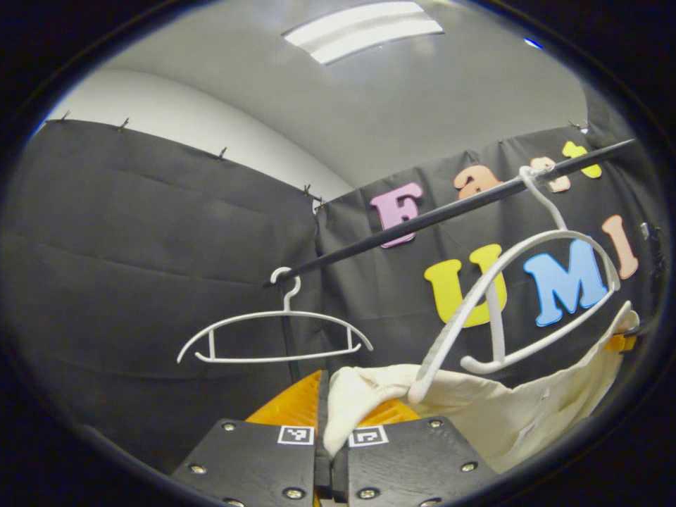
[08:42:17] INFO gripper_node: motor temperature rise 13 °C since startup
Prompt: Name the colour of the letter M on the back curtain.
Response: The letter M is blue.

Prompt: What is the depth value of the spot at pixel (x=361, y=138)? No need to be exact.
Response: About 2.2 m.

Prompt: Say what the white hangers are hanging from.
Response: A dark rod

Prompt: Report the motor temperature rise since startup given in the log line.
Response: 13 °C

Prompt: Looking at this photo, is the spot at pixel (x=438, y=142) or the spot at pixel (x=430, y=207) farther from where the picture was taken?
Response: The spot at pixel (x=438, y=142) is the more distant one.

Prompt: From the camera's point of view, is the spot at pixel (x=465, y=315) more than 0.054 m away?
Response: yes

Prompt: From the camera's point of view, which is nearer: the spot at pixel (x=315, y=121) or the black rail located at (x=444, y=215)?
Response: The black rail located at (x=444, y=215) is closest.

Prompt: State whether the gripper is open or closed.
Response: The gripper is closed, or nearly so, pinching a piece of cream fabric.

